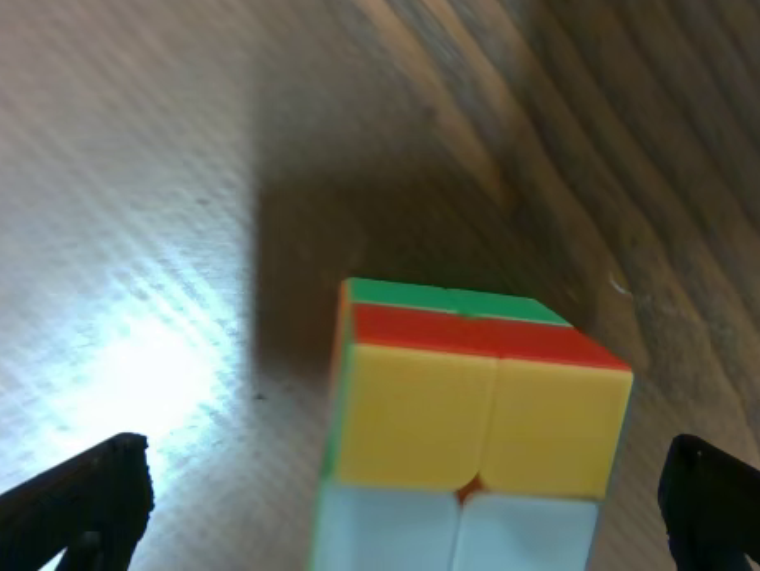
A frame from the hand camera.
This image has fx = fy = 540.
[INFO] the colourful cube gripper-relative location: Right 15 mm, then up 16 mm, then back 1 mm.
